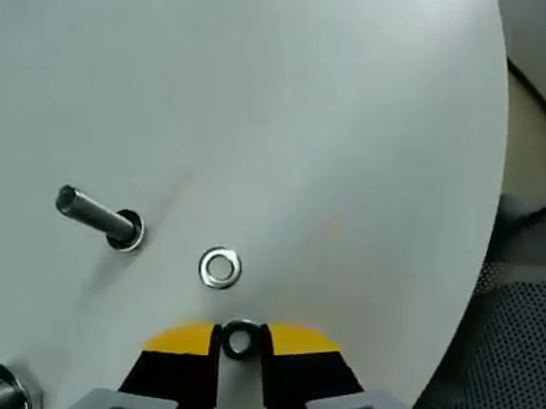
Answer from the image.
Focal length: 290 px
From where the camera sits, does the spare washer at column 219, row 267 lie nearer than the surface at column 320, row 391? nope
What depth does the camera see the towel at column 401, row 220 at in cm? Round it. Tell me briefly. I can't spot any towel.
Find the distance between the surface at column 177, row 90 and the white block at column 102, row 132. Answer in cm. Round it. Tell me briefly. I don't see any white block in this image.
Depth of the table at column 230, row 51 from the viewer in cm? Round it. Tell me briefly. Looks like 17 cm.
